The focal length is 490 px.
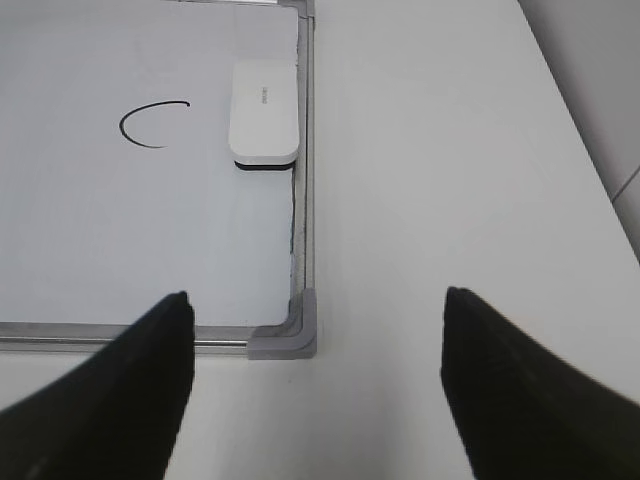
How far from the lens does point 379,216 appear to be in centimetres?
41.8

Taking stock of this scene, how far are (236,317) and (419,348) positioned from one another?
0.432 ft

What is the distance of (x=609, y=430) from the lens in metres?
0.066

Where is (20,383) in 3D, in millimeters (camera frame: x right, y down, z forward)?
(-197, 105, 322)

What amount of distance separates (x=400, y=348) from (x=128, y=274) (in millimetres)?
207

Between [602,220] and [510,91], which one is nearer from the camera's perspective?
[602,220]

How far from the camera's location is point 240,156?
0.414 meters

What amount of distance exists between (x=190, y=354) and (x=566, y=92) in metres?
0.554

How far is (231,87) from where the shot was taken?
0.498m

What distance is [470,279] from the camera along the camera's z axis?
0.385 meters

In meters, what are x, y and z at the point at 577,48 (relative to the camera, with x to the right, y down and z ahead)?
(0.276, -0.188, 0.536)

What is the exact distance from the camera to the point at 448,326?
4.57 inches

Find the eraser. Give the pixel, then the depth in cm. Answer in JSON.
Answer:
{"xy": [264, 111], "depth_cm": 45.4}

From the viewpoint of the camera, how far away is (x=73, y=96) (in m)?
0.479

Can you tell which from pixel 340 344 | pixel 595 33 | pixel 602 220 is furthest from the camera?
pixel 595 33

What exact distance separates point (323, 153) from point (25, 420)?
40.2 cm

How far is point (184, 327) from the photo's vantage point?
0.361 feet

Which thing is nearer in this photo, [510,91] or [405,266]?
[405,266]
